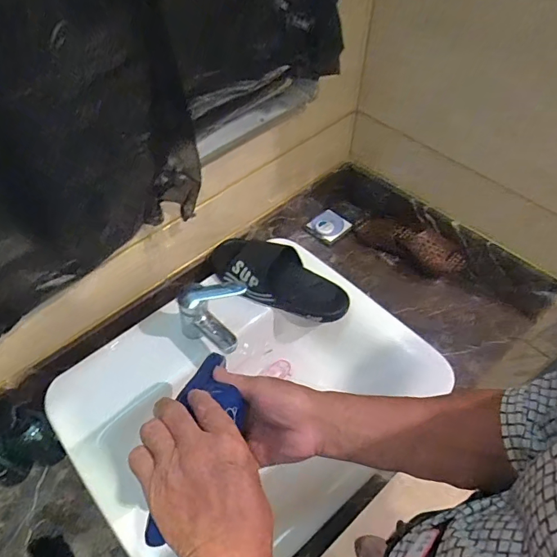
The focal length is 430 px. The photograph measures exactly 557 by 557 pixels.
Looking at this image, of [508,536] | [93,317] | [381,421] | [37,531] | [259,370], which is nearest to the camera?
[508,536]

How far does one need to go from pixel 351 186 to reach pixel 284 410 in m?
0.717

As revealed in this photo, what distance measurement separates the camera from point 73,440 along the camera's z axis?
621mm

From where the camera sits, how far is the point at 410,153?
0.921 metres

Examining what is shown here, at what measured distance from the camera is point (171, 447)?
0.326 meters

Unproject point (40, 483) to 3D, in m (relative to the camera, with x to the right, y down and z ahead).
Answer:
(-0.398, 0.343, 0.677)

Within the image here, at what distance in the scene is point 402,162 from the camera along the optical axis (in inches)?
37.30

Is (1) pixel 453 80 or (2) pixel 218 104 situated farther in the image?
(1) pixel 453 80

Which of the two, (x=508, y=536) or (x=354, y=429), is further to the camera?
(x=354, y=429)

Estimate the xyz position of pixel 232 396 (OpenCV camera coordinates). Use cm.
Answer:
(-5.0, 12.6, 44.5)

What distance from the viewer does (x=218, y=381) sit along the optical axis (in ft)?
1.533

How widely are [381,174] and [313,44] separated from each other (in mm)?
393

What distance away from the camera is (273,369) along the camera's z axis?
0.832 meters

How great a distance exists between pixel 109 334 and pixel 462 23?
0.785 meters

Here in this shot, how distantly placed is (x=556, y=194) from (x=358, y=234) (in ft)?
1.389

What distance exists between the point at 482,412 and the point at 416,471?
88 mm

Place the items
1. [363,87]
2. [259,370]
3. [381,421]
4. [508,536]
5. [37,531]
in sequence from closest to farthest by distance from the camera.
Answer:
[508,536] → [381,421] → [37,531] → [259,370] → [363,87]

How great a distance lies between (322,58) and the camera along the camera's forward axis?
0.711 metres

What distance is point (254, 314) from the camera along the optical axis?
80.4cm

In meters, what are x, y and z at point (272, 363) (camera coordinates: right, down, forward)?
(-0.014, 0.171, 0.844)

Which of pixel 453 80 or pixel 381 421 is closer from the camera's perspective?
pixel 381 421

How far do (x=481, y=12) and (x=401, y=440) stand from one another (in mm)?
634

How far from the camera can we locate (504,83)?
740 millimetres
